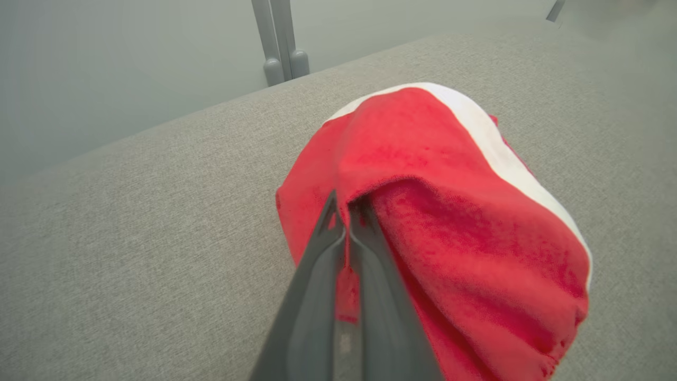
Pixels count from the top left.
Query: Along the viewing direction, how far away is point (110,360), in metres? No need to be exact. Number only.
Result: 0.15
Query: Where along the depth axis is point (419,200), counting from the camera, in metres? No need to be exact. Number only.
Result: 0.09
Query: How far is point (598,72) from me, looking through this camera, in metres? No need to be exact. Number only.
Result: 0.34
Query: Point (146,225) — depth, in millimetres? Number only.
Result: 199
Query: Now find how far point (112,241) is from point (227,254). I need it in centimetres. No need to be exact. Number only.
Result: 9
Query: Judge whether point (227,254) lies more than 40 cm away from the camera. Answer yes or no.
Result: no
